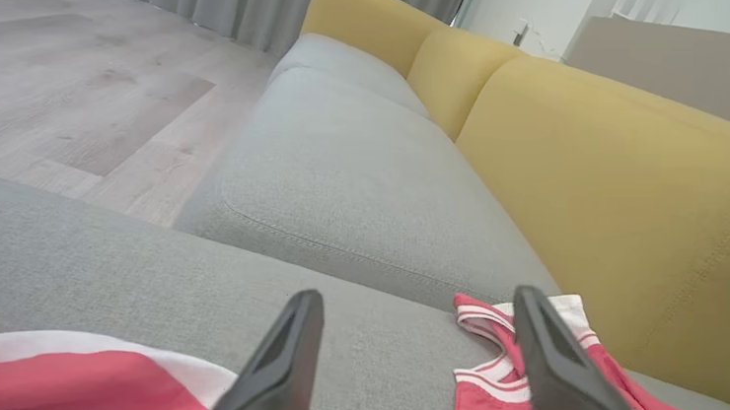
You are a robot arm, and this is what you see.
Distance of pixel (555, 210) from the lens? It's roughly 0.909 metres from the lens.
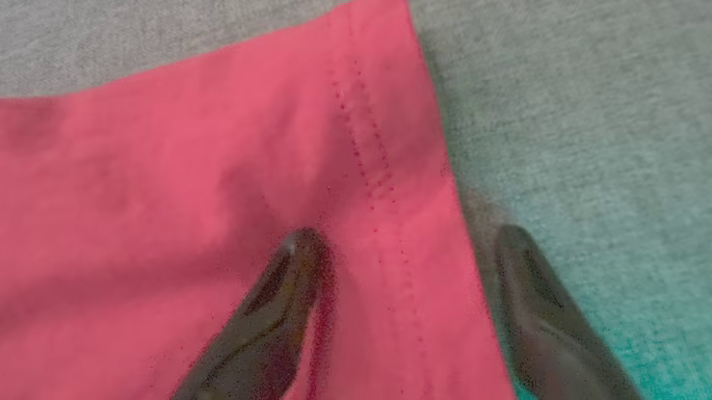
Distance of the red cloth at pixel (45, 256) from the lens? It's roughly 0.112 metres from the lens.
